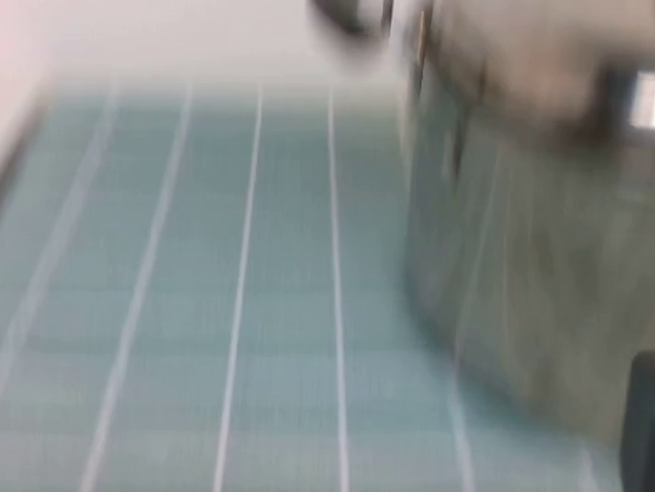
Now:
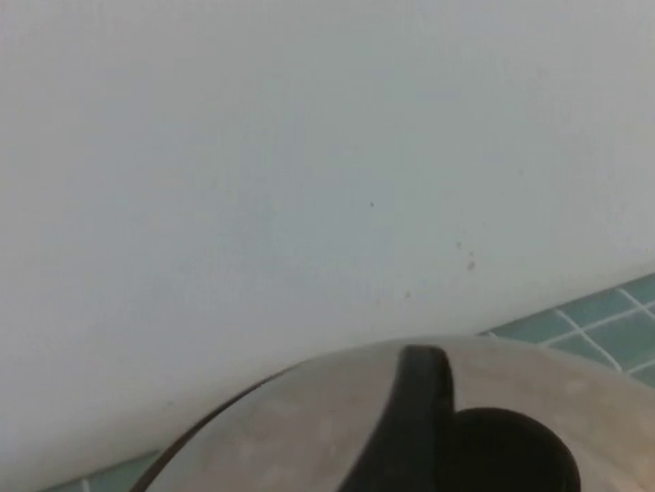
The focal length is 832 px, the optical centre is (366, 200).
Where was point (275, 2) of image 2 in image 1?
out of view
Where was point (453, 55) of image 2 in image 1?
out of view
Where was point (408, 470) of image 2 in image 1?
on the gripper
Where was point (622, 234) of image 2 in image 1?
out of view
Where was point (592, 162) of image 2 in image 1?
out of view
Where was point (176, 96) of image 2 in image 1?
out of view
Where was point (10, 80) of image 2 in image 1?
out of view
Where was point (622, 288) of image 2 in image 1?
out of view
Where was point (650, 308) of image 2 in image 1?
out of view
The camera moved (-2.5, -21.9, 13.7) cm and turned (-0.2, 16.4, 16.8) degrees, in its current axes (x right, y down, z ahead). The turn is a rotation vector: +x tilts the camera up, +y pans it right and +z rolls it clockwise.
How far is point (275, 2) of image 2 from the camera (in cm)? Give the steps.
In image 1: out of view, so can't triangulate
Depth ≈ 37.5 cm
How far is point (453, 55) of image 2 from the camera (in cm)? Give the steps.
In image 1: out of view, so can't triangulate
Depth ≈ 43.0 cm
